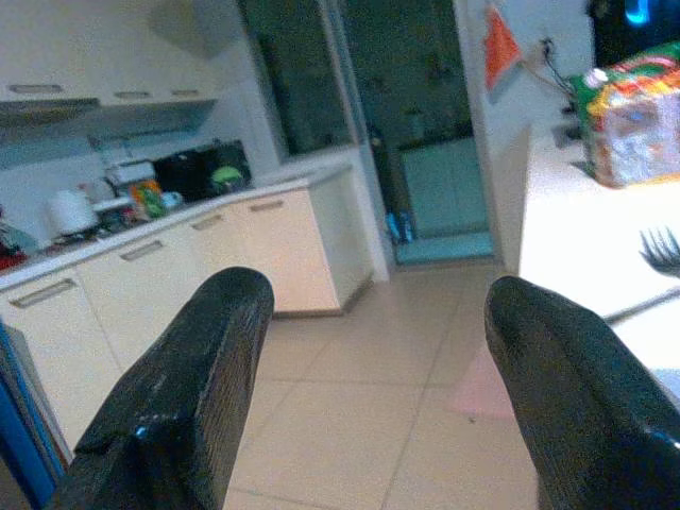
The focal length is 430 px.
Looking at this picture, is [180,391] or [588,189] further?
[588,189]

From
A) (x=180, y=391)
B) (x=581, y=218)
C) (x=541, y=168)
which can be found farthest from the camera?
(x=541, y=168)

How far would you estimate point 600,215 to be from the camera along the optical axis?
49.4 centimetres

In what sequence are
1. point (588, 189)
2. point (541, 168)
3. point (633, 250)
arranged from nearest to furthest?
point (633, 250), point (588, 189), point (541, 168)

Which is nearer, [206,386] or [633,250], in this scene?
[206,386]

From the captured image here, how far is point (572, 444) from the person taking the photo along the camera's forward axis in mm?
69

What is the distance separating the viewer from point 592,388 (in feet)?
0.208

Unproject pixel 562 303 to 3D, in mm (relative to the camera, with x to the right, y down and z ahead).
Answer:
(41, 9, 81)

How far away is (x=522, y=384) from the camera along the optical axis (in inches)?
3.44

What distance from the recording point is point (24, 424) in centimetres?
118.8

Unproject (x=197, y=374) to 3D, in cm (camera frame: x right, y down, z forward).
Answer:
(-2.1, 1.8, 6.4)

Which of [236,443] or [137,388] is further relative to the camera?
[236,443]

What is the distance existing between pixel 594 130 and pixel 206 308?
0.664 meters

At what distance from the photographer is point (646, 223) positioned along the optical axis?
17.07 inches

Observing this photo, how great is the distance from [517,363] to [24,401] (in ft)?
4.861

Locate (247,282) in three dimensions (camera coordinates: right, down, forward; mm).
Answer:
(-21, 6, 93)

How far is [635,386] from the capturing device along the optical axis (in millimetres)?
62

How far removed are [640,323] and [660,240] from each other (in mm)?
149

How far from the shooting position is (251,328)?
8.7cm

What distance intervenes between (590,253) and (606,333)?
0.376 m

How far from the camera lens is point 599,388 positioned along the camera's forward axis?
0.063m

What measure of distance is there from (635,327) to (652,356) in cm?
3.2
